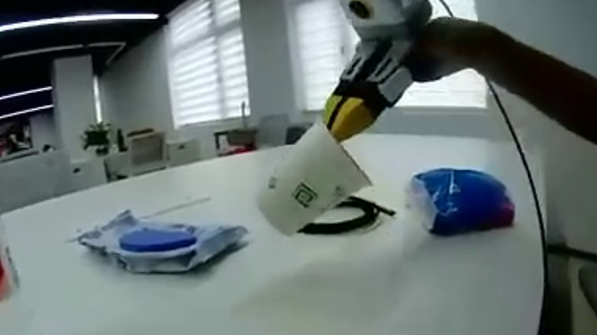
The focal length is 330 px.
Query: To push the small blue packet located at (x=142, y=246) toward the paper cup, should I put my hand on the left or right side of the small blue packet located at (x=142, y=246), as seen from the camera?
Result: left
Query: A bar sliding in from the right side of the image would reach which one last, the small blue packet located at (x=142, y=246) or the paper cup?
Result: the small blue packet
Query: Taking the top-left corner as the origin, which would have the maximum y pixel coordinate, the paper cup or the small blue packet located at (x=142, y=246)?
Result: the small blue packet
